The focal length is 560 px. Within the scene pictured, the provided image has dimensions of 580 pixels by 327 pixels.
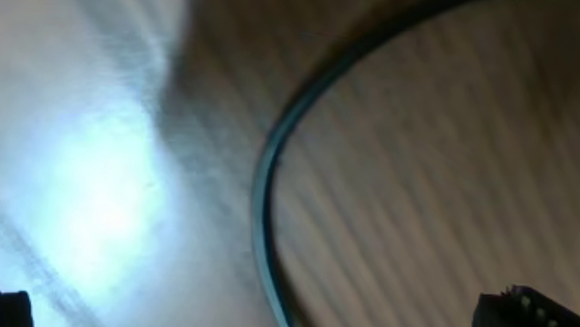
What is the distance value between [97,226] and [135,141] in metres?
0.027

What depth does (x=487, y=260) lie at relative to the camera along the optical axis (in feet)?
0.499

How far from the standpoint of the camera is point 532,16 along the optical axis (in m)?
0.129

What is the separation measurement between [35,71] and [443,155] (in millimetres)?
103

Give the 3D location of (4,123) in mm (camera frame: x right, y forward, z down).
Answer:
(-73, 138, -10)

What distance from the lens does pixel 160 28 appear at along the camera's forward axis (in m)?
0.130

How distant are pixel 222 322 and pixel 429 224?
2.47 inches

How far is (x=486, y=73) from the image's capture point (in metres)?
0.134

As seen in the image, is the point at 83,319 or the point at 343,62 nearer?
the point at 343,62

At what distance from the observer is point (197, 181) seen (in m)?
0.144

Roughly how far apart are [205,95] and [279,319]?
6.6 cm

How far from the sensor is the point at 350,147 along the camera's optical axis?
14.1 centimetres

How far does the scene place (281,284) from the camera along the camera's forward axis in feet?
0.508

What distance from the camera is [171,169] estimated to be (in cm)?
14.3

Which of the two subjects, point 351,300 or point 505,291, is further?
point 351,300

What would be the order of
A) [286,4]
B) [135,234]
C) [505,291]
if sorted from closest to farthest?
1. [505,291]
2. [286,4]
3. [135,234]

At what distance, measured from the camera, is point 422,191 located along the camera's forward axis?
14.5 centimetres

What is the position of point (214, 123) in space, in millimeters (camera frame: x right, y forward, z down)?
(-19, 138, -10)

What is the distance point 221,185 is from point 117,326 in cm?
5.4

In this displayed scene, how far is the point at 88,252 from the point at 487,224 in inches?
4.17

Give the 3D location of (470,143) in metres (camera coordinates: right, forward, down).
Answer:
(0.044, 0.140, -0.005)

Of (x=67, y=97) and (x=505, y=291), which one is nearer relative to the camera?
(x=505, y=291)

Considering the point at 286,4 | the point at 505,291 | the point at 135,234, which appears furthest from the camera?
the point at 135,234
